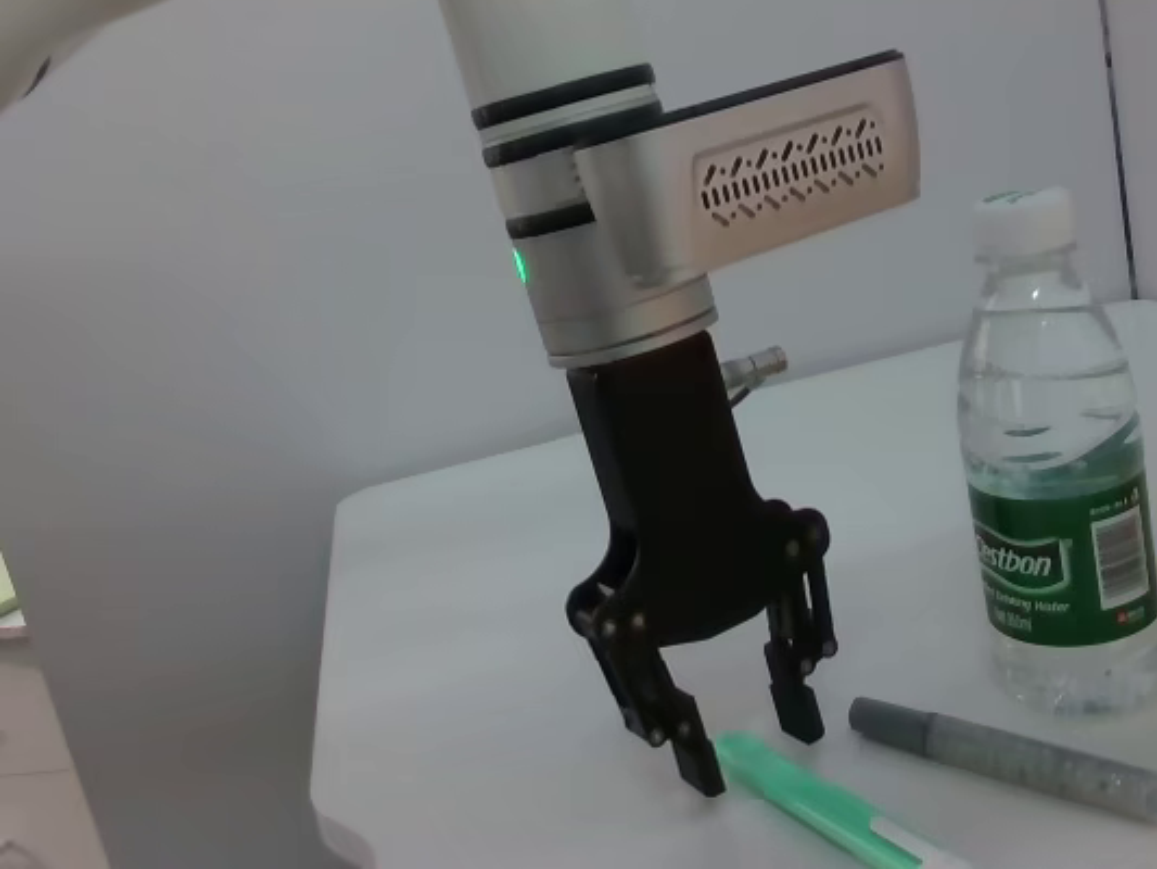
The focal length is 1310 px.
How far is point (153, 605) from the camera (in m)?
0.869
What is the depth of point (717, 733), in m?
0.487
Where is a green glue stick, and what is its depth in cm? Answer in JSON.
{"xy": [847, 820], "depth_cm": 40.3}
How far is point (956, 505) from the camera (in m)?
0.663
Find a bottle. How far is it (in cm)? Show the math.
Pixel: (1049, 402)
Edges: (1018, 191), (1087, 712)
Size in pixels = √((1087 - 1018)² + (712 - 191)²) = 526 px
True size ≈ 18.1 cm
Depth = focal length · true size / size in pixels = 1310 · 18.1 / 526 = 45.1 cm
